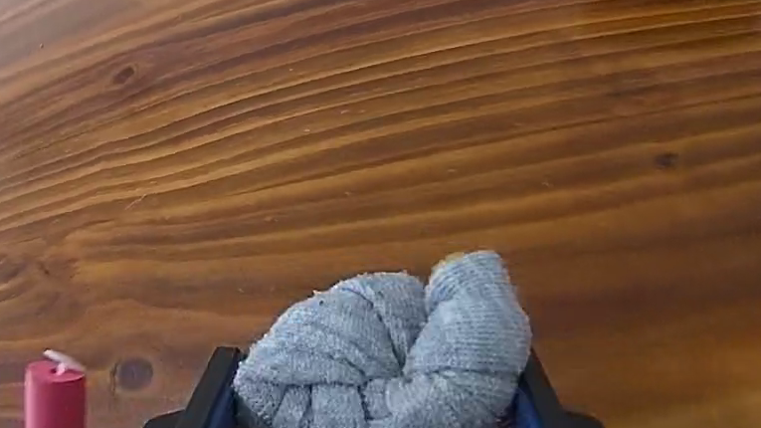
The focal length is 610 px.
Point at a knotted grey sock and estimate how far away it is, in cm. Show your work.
Location: (374, 382)
Edges: (240, 414), (528, 356)
Apparent span = sqrt((528 - 240)^2 + (414 - 356)^2) = 294 px
Physical span ≈ 5.2 cm
Depth = focal length * physical span / apparent span = 610 * 5.2 / 294 = 10.8 cm
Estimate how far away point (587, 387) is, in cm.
18.5
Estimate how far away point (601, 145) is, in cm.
23.3
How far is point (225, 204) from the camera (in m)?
0.274
